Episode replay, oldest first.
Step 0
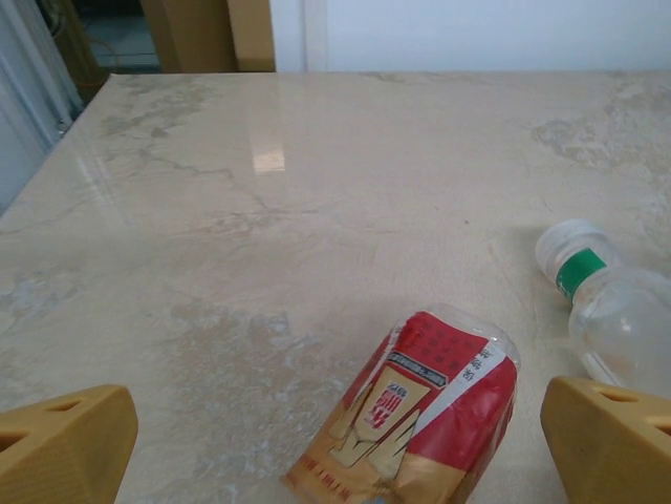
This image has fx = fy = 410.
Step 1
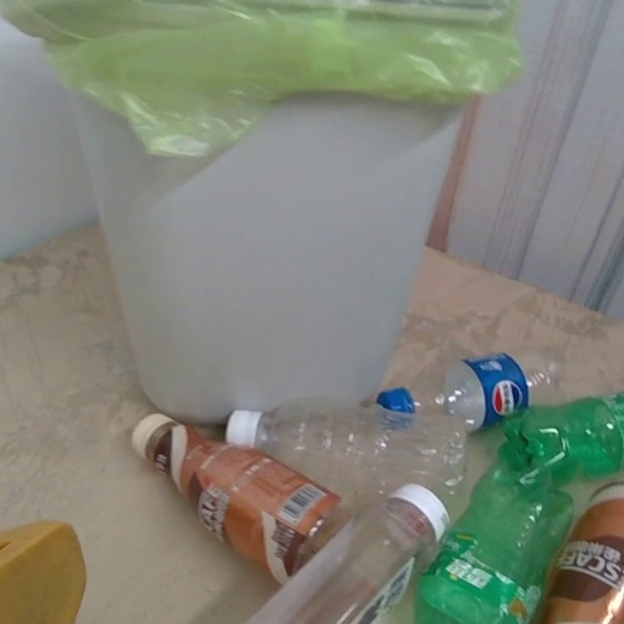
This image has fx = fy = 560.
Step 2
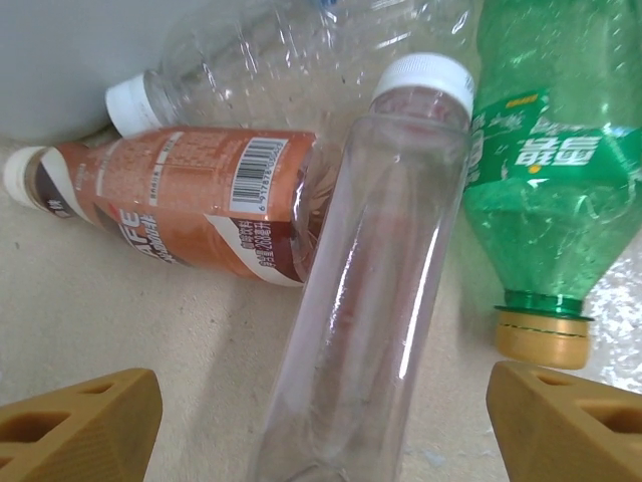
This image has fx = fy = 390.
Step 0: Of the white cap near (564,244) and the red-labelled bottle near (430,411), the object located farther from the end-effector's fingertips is the white cap.
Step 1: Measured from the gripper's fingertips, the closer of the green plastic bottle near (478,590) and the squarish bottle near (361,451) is the green plastic bottle.
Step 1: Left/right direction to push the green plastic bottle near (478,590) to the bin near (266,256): left.
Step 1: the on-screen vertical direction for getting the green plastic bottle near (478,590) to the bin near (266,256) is up
